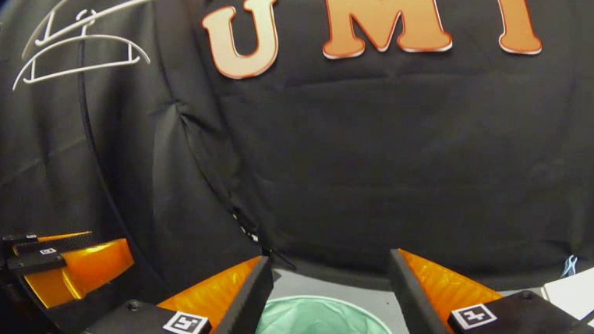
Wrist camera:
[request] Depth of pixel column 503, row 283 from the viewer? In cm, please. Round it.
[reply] 88 centimetres
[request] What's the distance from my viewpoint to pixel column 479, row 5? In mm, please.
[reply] 444 millimetres
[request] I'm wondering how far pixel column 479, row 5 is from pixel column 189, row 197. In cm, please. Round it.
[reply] 130 centimetres
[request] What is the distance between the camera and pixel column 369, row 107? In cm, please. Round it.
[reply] 71 centimetres
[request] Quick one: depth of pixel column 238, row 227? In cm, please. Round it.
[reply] 115 centimetres
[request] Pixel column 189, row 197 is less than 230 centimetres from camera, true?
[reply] Yes
